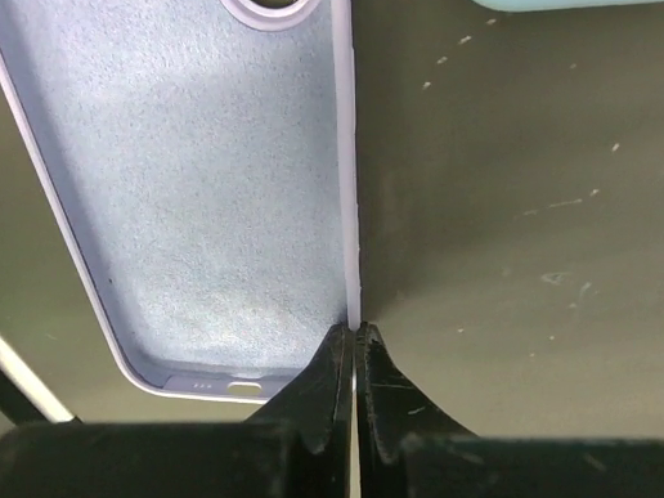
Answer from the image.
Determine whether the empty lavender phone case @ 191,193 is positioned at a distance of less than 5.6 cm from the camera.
nope
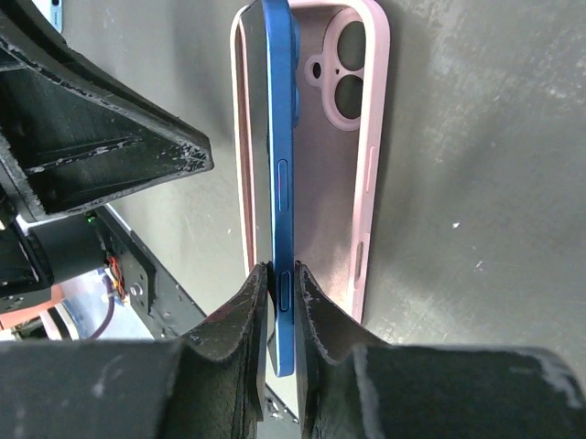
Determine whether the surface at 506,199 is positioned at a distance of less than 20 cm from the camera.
yep
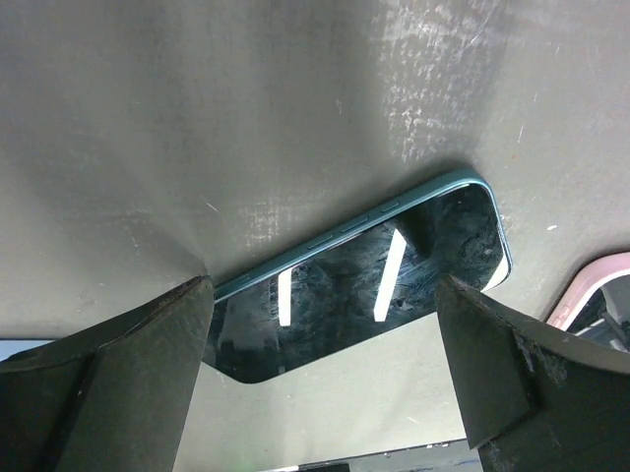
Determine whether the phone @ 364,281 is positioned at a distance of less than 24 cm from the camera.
yep
